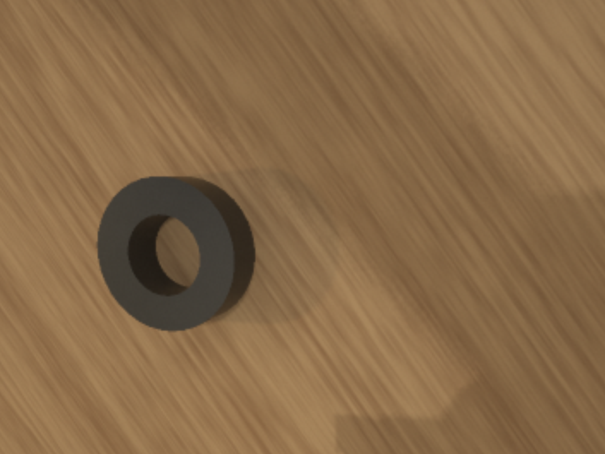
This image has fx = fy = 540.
Hey, which is nearer the camera, pixel (333, 40) or pixel (23, 184)? Pixel (333, 40) is the nearer one.
Is the distance from the camera to pixel (602, 189) greater than the distance to pixel (223, 38)? Write 1 for yes and 0 for no. 0
If you stretched a string from pixel (602, 189) straight to pixel (23, 184), how long would it be? That's roughly 24.0 cm.
